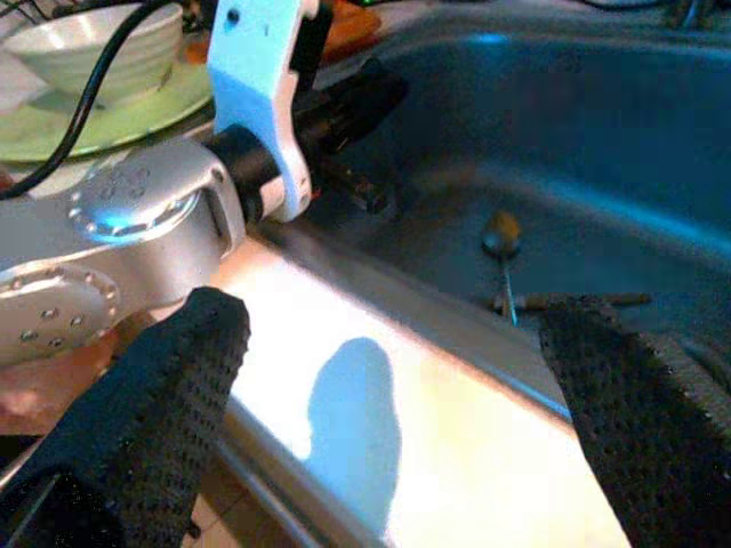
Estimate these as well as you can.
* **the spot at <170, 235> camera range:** 18.2 centimeters.
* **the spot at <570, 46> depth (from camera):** 43.8 centimeters.
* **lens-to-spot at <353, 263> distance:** 22.8 centimeters.
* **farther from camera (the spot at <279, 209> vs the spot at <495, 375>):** The spot at <279, 209>.
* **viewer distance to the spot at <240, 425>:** 17.9 centimeters.
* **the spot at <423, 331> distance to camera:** 18.9 centimeters.
